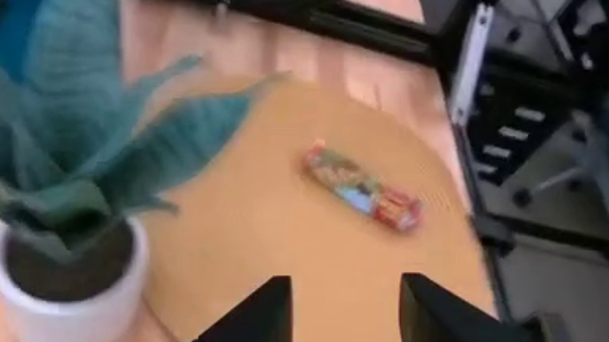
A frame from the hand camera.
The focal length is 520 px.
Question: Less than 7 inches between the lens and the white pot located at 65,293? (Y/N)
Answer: N

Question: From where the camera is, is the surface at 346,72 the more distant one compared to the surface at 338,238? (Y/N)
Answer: Y

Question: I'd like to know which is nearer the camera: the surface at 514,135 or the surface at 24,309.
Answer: surface at 24,309

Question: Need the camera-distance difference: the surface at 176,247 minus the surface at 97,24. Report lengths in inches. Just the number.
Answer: 5.9

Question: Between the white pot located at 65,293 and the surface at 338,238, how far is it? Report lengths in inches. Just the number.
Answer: 10.1

